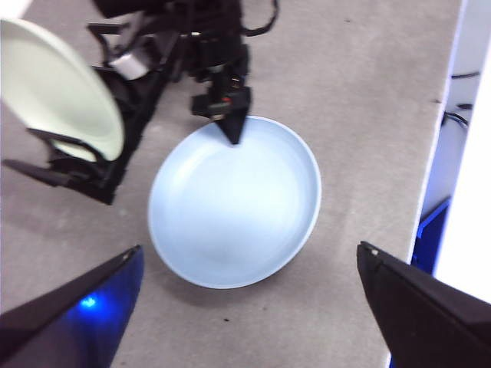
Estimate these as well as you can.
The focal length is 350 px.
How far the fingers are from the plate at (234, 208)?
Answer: I estimate 10.6 inches.
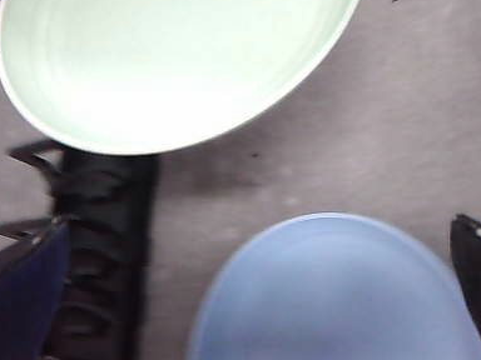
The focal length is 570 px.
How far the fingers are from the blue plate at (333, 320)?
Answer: I estimate 10.3 inches.
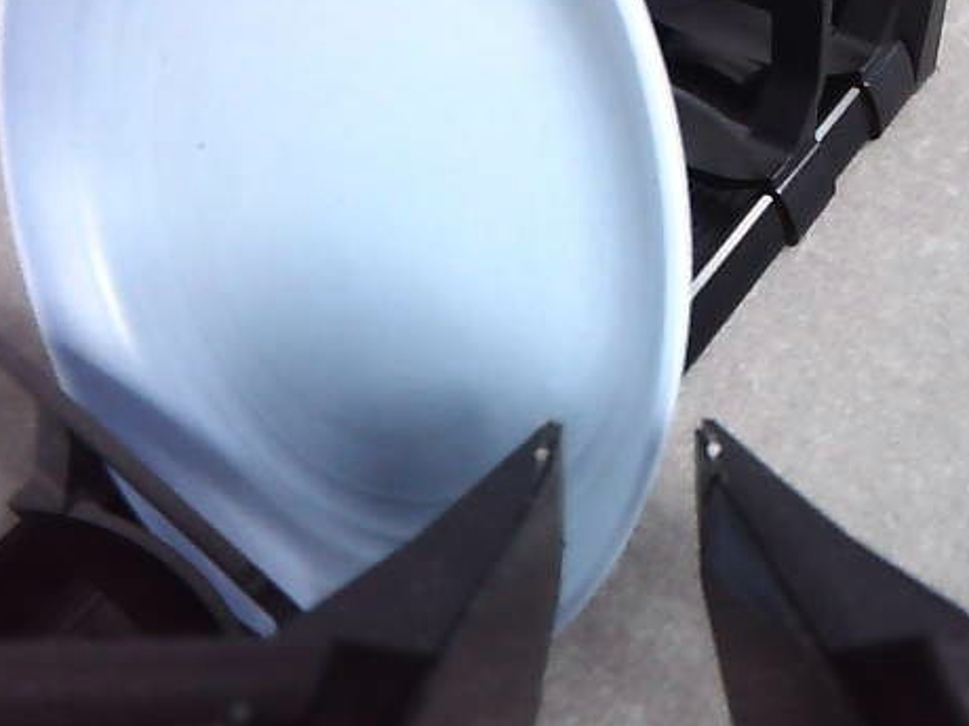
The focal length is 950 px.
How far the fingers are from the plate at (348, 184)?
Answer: I estimate 3.6 inches.
